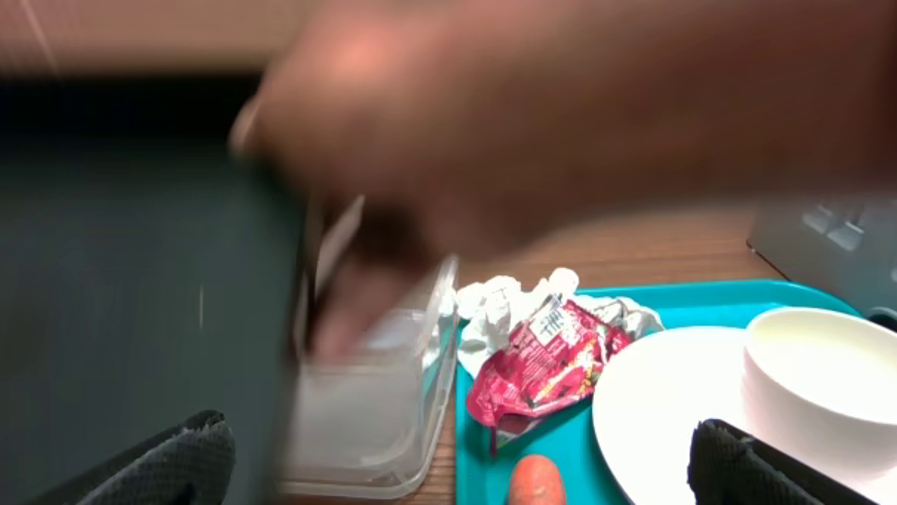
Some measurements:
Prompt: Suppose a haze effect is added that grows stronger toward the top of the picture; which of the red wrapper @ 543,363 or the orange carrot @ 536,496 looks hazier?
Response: the red wrapper

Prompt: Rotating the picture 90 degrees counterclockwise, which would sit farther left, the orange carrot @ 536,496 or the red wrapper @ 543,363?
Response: the red wrapper

